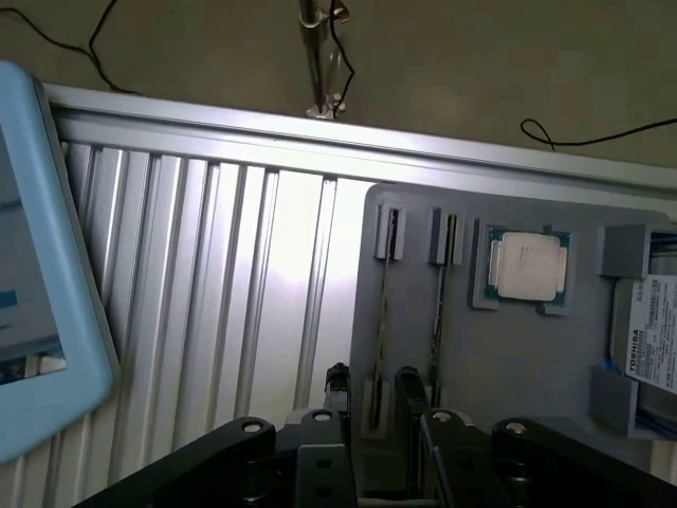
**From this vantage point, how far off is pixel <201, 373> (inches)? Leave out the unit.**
10.9

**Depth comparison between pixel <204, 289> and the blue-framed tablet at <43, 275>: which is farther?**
pixel <204, 289>

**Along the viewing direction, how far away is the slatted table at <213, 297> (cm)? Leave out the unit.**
27.8

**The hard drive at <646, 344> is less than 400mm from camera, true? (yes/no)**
yes

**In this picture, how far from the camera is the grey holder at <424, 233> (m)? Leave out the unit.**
0.274

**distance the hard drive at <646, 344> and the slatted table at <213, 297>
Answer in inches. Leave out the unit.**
10.4

